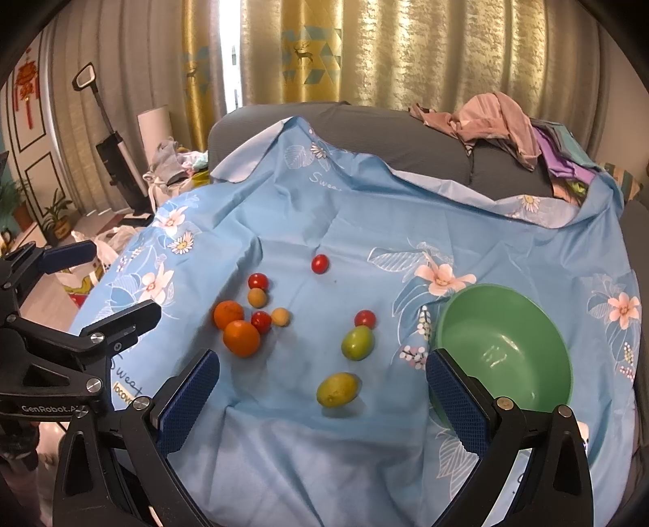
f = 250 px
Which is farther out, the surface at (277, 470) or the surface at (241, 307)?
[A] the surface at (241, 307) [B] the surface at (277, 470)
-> [A]
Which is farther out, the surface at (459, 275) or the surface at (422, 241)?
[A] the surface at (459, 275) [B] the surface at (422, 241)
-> [B]
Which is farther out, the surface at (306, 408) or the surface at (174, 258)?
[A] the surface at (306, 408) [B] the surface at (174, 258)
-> [B]
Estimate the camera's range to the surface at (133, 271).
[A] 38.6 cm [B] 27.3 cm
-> [A]
